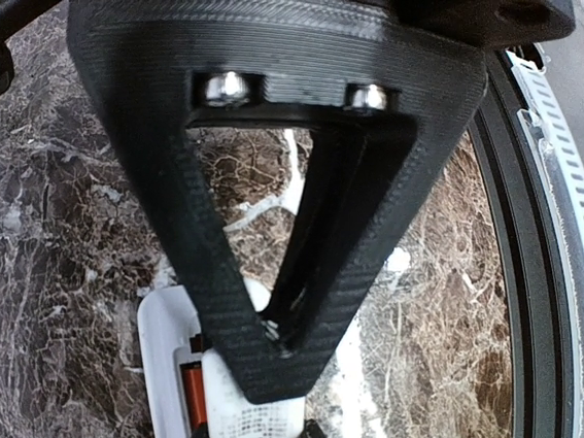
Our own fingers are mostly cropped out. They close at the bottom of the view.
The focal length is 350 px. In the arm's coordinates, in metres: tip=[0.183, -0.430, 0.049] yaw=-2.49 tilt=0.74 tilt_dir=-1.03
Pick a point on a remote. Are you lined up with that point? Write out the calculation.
Remote: at (158, 351)
Where the gripper would land if lowered vertically: (258, 436)
Gap right in the image ≈ -0.032 m
Gap up in the image ≈ 0.026 m
Image right, in the arm's axes = (cos(yaw), sin(yaw)) = (cos(-2.49), sin(-2.49)) = (-0.795, -0.606)
Image up, in the arm's axes = (-sin(yaw), cos(yaw)) = (0.606, -0.795)
Move = gap right × image right + gap up × image up = -0.032 × (-0.795, -0.606) + 0.026 × (0.606, -0.795) = (0.041, -0.001) m
Target = tip + move = (0.183, -0.430) + (0.041, -0.001) = (0.224, -0.431) m
Length of the move = √(0.041² + (-0.001)²) = 0.041 m
Lined up (within 0.02 m)? 0.041 ≥ 0.02, so no
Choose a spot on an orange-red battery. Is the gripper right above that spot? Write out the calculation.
Orange-red battery: at (195, 390)
Where the gripper would land if lowered vertically: (258, 436)
Gap right in the image ≈ -0.019 m
Gap up in the image ≈ 0.013 m
Image right, in the arm's axes = (cos(yaw), sin(yaw)) = (cos(-2.49), sin(-2.49)) = (-0.795, -0.606)
Image up, in the arm's axes = (-sin(yaw), cos(yaw)) = (0.606, -0.795)
Move = gap right × image right + gap up × image up = -0.019 × (-0.795, -0.606) + 0.013 × (0.606, -0.795) = (0.023, 0.001) m
Target = tip + move = (0.183, -0.430) + (0.023, 0.001) = (0.206, -0.429) m
Length of the move = √(0.023² + 0.001²) = 0.023 m
Lined up (within 0.02 m)? 0.023 ≥ 0.02, so no
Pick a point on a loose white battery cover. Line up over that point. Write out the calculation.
Loose white battery cover: at (253, 434)
Where the gripper would land if lowered vertically: (258, 436)
Gap right in the image ≈ -0.002 m
Gap up in the image ≈ 0.004 m
Image right, in the arm's axes = (cos(yaw), sin(yaw)) = (cos(-2.49), sin(-2.49)) = (-0.795, -0.606)
Image up, in the arm's axes = (-sin(yaw), cos(yaw)) = (0.606, -0.795)
Move = gap right × image right + gap up × image up = -0.002 × (-0.795, -0.606) + 0.004 × (0.606, -0.795) = (0.004, -0.002) m
Target = tip + move = (0.183, -0.430) + (0.004, -0.002) = (0.187, -0.432) m
Length of the move = √(0.004² + (-0.002)²) = 0.004 m
Already lined up (within 0.02 m)? 0.004 < 0.02, so yes
